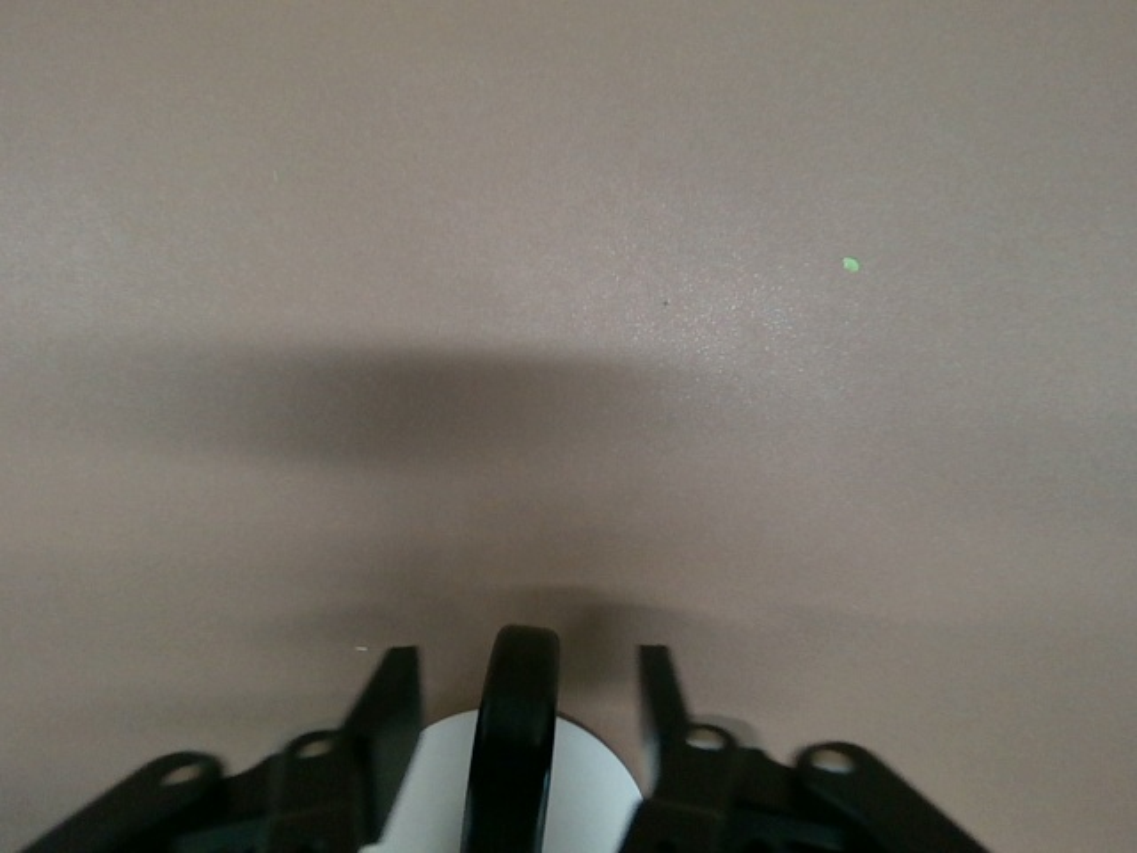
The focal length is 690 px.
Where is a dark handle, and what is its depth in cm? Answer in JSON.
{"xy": [517, 729], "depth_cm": 15.2}
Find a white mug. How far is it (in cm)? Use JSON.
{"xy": [587, 789], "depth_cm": 20.3}
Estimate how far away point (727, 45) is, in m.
0.18
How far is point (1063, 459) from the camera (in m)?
0.20
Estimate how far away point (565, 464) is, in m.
0.20
